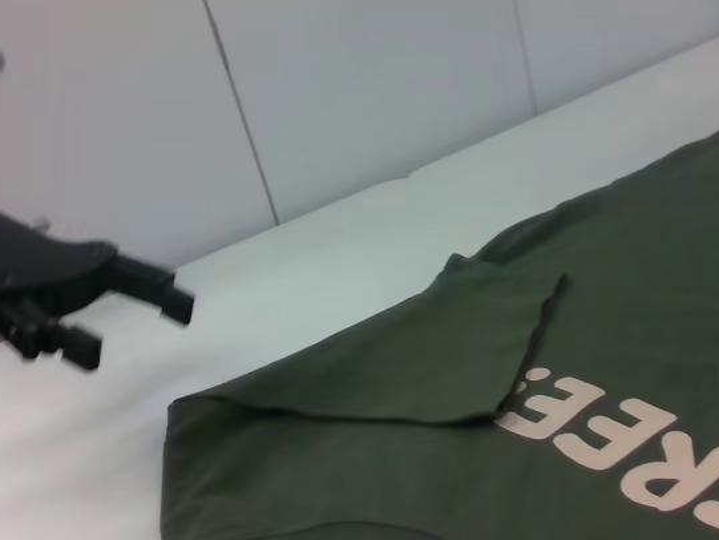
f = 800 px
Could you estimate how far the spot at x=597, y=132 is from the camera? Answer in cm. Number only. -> 88.6
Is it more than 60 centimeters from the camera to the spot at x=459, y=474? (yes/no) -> No
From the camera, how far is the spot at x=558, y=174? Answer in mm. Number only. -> 784
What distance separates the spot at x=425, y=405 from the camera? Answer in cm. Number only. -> 45.0
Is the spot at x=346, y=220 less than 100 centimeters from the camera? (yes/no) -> Yes
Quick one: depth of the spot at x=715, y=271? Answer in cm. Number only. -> 49.9
